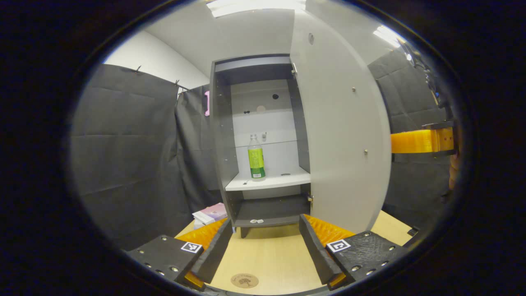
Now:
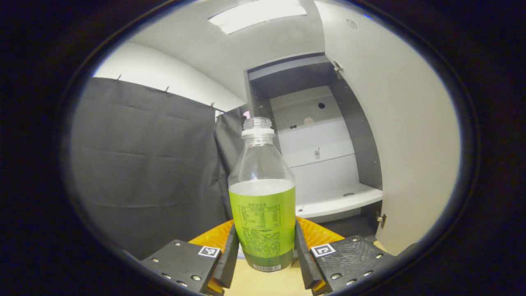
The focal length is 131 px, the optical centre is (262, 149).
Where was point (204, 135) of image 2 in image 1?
[165, 112]
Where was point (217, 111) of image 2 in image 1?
[180, 88]
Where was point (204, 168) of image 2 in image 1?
[163, 145]
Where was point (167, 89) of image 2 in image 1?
[138, 68]
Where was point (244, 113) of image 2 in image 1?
[205, 92]
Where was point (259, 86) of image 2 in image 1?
[224, 75]
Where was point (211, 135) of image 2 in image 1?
[172, 111]
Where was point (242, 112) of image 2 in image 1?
[204, 91]
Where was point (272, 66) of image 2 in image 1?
[238, 60]
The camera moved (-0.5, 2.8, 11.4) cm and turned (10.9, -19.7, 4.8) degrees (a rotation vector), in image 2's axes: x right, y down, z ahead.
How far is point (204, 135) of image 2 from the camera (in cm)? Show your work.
Same point in image 1: (165, 112)
Lens distortion: too large to triangulate
Depth by eye: about 117.3 cm
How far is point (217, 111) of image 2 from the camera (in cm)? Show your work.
Same point in image 1: (180, 88)
Lens distortion: too large to triangulate
Depth by eye: about 151.7 cm
